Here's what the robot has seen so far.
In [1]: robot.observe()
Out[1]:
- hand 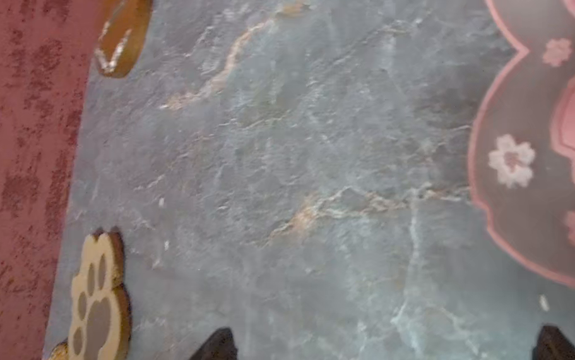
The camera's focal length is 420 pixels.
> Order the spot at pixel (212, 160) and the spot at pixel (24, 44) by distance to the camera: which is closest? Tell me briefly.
The spot at pixel (212, 160), I think.
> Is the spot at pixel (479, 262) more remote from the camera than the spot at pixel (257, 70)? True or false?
false
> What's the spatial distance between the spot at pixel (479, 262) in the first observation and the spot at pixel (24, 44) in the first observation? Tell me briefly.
Roughly 549 mm in a straight line.
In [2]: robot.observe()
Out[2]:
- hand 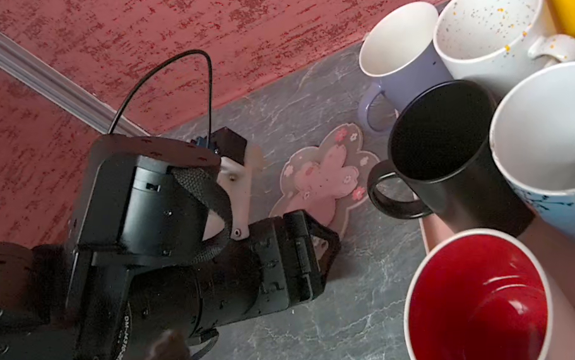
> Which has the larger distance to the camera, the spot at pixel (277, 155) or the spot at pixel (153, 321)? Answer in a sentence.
The more distant is the spot at pixel (277, 155).
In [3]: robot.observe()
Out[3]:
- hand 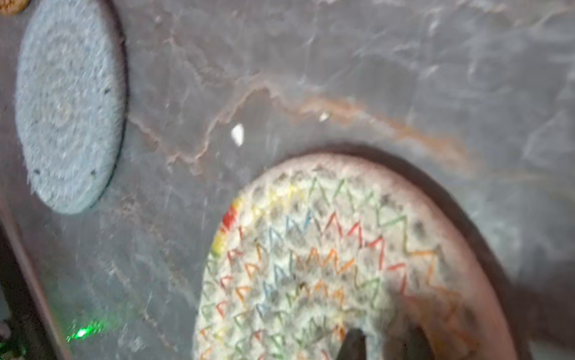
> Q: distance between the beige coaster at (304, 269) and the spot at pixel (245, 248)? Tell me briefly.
About 24 mm, straight-line.
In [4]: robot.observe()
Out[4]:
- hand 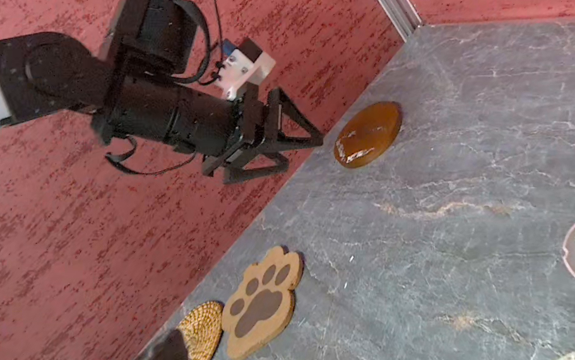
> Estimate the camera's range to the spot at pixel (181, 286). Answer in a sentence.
It's roughly 731 mm from the lens.
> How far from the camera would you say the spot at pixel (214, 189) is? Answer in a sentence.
The camera is 710 mm from the spot at pixel (214, 189).
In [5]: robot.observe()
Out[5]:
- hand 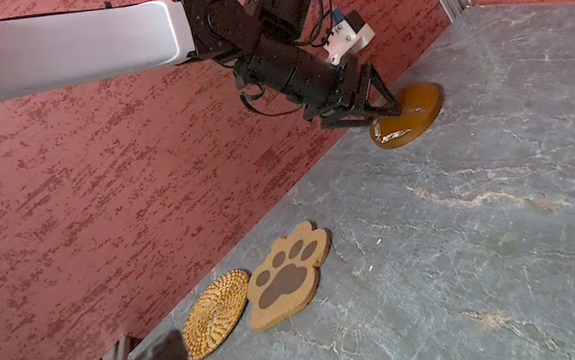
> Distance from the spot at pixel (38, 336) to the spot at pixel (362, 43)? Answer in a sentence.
I'd say 573 mm.
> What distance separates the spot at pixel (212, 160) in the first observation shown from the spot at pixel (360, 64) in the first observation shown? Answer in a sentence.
That's roughly 125 mm.
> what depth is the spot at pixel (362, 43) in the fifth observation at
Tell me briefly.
555 mm, roughly.
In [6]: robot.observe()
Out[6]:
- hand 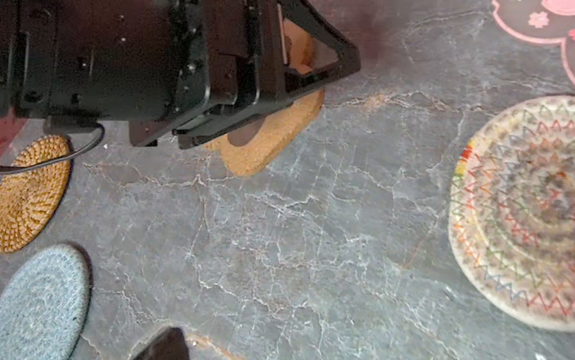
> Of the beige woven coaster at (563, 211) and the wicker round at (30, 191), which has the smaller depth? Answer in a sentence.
The beige woven coaster is the nearer one.
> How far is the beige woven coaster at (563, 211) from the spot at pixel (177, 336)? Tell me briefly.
172 mm
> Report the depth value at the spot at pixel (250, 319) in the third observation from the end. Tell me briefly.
Approximately 526 mm.
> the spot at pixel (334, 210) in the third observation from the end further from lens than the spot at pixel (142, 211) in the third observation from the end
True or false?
false
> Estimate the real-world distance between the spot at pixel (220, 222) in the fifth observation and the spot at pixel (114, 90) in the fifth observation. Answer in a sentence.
I get 234 mm.
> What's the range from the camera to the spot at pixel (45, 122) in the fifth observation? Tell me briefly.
610 mm.
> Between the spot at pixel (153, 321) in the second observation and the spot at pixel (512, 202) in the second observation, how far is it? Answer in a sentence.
The distance is about 237 mm.
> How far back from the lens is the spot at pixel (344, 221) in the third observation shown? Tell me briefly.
110 mm.
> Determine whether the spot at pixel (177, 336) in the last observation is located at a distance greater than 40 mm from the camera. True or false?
true
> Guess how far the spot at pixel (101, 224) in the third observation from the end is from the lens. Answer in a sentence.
The camera is 665 mm from the spot at pixel (101, 224) in the third observation from the end.
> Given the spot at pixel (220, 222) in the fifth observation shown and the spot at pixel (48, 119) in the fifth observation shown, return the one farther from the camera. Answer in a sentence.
It's the spot at pixel (220, 222) in the fifth observation shown.
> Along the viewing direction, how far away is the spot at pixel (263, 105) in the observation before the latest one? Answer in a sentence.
The camera is 672 mm from the spot at pixel (263, 105) in the observation before the latest one.
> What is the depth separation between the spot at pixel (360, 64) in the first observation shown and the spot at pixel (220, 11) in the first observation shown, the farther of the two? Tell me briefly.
105 mm.
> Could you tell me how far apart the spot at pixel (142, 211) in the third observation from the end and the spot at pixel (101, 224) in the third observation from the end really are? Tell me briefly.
Roughly 50 mm.
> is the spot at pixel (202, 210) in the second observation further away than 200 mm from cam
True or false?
true
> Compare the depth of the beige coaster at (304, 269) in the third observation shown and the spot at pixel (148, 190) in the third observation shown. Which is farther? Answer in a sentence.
The farther one is the spot at pixel (148, 190) in the third observation shown.
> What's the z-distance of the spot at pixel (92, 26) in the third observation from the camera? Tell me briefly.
Estimated at 203 mm.
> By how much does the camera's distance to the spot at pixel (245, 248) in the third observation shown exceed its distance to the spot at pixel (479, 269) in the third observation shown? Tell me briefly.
Estimated 47 mm.
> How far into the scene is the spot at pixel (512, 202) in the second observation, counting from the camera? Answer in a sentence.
I'd say 275 mm.
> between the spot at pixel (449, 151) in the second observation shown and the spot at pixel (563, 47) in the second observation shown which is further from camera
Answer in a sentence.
The spot at pixel (449, 151) in the second observation shown is farther.
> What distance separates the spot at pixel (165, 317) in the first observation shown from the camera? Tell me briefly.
About 306 mm.
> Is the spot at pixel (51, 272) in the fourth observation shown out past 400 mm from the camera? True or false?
true
